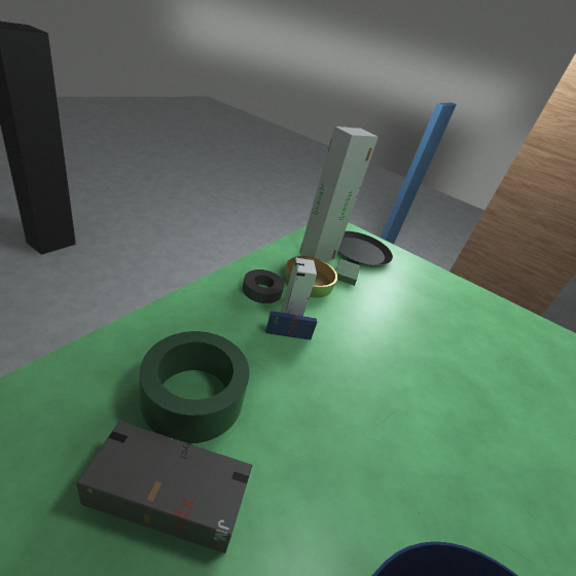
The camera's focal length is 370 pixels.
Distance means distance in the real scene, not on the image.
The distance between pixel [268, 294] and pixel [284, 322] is 71 mm.
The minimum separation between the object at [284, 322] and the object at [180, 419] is 87 mm.
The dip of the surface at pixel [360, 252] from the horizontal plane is 0°.
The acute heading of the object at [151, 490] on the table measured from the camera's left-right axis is 12°.
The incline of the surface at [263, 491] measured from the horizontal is 0°.
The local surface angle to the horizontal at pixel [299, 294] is 90°.
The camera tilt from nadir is 55°.
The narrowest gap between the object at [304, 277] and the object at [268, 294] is 21 mm.
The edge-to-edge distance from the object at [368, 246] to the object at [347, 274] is 16 mm.
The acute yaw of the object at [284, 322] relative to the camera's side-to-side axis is 1°.
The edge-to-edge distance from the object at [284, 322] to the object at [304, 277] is 13 mm.
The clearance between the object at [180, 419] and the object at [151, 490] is 17 mm.
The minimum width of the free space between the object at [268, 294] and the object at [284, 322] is 57 mm.
